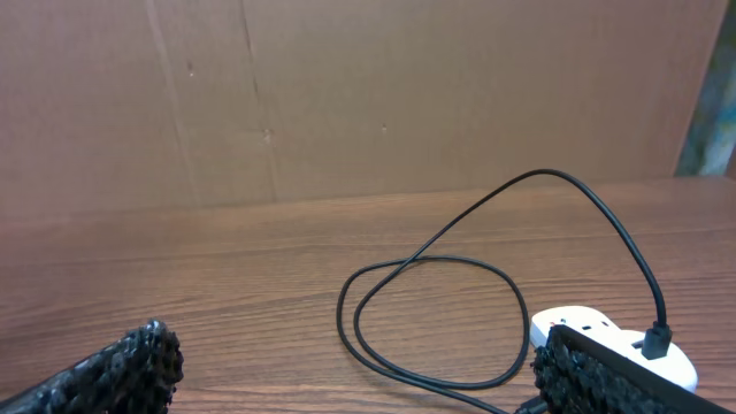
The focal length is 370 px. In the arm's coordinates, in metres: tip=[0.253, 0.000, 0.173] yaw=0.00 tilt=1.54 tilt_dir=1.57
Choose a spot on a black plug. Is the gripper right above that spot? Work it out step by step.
Black plug: at (658, 338)
Where the gripper would land: below the picture
Gap right in the picture ≈ 0.175 m
Gap up in the picture ≈ 0.102 m
Picture right, in the arm's axes = (cos(yaw), sin(yaw)) = (cos(0.00), sin(0.00)) = (1.000, 0.000)
Picture up, in the arm's axes = (-sin(yaw), cos(yaw)) = (0.000, 1.000)
Move = gap right * picture right + gap up * picture up = 0.175 * (1.000, 0.000) + 0.102 * (0.000, 1.000) = (0.175, 0.102) m
Goal = tip + move = (0.253, 0.000) + (0.175, 0.102) = (0.428, 0.102) m
Length of the move = sqrt(0.175^2 + 0.102^2) = 0.203 m
Lined up (within 0.02 m)? 0.203 >= 0.02, so no
